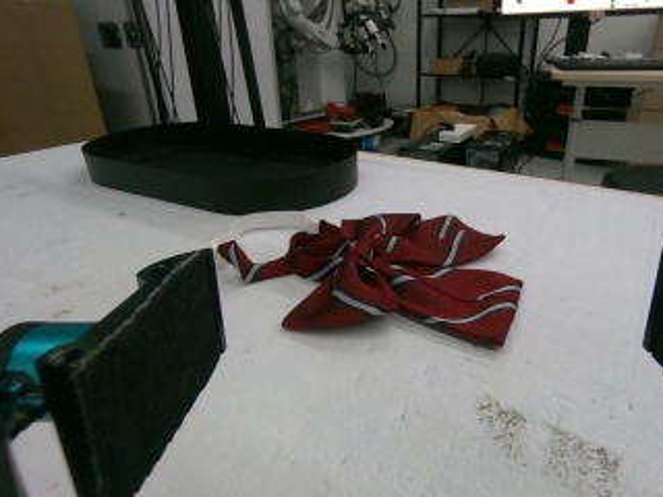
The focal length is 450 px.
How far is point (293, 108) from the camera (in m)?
3.088
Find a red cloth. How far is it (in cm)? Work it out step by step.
Position in the image: (380, 259)
Opposite edges: (231, 262), (521, 284)
Apparent span = √((521 − 231)² + (284 − 262)²) = 291 px
Physical span ≈ 16.0 cm
Distance from the camera = focal length × physical span ÷ apparent span = 450 × 16.0 ÷ 291 = 24.7 cm
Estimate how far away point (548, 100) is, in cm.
268.9
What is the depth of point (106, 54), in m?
2.073
